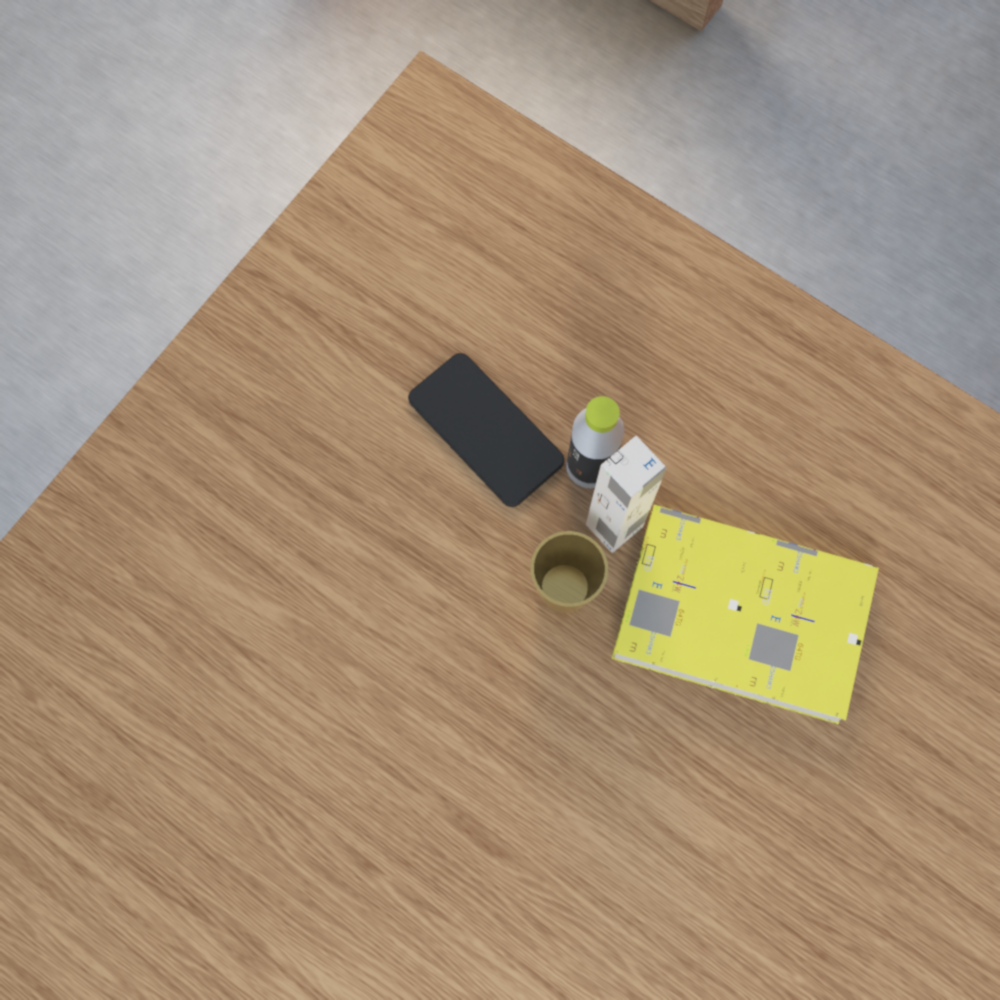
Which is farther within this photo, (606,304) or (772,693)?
(606,304)

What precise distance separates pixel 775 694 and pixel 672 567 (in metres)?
0.151

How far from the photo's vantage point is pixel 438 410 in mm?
1368

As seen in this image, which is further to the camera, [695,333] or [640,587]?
[695,333]

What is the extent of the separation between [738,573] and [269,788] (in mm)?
482

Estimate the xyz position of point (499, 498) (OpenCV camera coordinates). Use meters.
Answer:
(0.000, -0.001, 1.346)

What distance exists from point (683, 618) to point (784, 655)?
0.326ft

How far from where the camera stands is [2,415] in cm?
227.8

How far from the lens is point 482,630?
131.1 centimetres

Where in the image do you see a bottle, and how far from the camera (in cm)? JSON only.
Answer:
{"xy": [594, 440], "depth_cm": 124.2}

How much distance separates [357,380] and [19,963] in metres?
0.626

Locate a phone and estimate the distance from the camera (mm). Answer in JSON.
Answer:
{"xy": [486, 429], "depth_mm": 1363}

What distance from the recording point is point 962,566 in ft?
4.383

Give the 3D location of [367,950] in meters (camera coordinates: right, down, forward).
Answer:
(-0.118, 0.402, 1.224)

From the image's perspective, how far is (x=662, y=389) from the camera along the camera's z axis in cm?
138.7

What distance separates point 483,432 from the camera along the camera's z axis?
136.2 cm

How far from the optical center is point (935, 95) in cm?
248.1

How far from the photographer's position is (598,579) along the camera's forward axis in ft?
4.184
